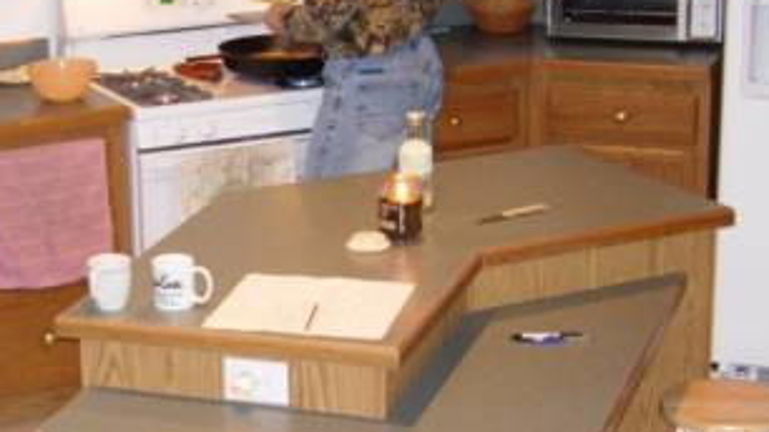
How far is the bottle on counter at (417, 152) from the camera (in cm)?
513.7
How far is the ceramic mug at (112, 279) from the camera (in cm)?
457.8
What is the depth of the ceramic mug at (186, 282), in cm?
455.5
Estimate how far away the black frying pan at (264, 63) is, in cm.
681.2
